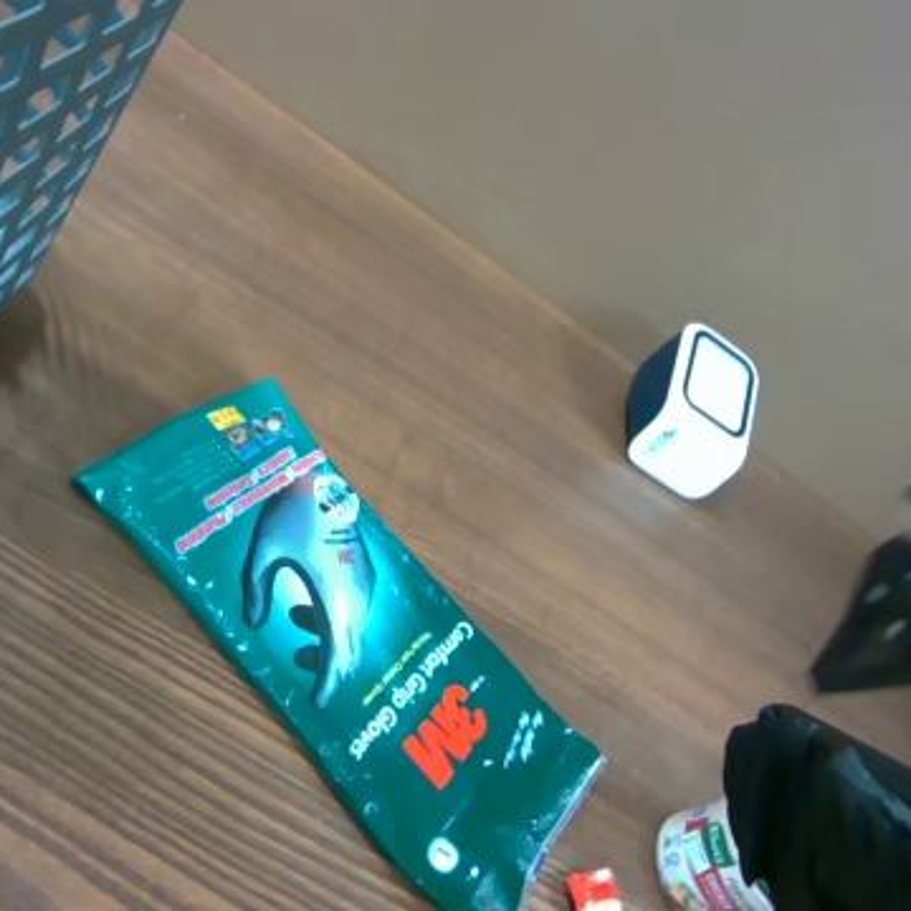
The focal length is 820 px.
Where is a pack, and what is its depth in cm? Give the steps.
Position in the image: (459, 768)
Edges: (162, 427), (542, 859)
Apparent size = √((542 - 162)² + (859 - 427)²) = 575 px
True size ≈ 28.8 cm
Depth = focal length · true size / apparent size = 820 · 28.8 / 575 = 41.1 cm
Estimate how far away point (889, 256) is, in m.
0.679
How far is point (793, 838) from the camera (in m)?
0.088
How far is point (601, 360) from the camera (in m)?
0.767
